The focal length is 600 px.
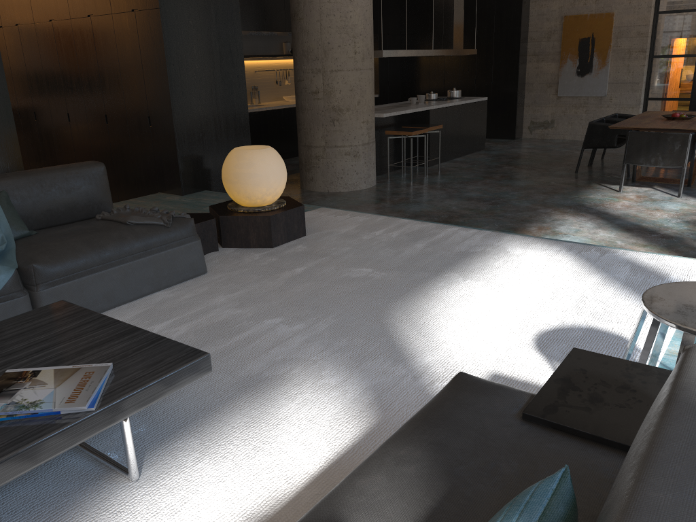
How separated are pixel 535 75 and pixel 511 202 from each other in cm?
620

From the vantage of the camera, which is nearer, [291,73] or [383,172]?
[383,172]

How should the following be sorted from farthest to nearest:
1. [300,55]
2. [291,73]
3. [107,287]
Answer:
[291,73], [300,55], [107,287]

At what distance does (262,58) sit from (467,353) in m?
10.1

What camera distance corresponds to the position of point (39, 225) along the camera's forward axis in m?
3.39

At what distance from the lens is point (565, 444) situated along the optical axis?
137 centimetres

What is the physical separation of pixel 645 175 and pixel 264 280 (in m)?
6.90

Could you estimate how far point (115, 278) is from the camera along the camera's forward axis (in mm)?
3181

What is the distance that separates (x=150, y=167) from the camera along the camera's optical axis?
6140 millimetres

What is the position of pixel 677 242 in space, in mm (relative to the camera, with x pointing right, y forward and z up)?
(2996, 5473, 164)

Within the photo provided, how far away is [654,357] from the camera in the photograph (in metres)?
2.15

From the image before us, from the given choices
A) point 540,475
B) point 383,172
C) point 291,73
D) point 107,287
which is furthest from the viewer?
point 291,73

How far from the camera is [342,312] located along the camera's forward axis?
305 centimetres

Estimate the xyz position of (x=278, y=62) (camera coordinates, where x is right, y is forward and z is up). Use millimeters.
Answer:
(-1367, 11829, 3902)

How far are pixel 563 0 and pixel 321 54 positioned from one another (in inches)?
255

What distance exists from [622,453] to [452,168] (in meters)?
8.48

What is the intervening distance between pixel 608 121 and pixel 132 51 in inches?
266

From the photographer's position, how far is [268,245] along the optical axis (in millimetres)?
4142

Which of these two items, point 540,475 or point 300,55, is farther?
point 300,55

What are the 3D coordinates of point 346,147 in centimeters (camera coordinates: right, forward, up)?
(-1, 792, 150)

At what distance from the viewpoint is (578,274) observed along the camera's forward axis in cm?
346

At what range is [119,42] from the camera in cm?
589
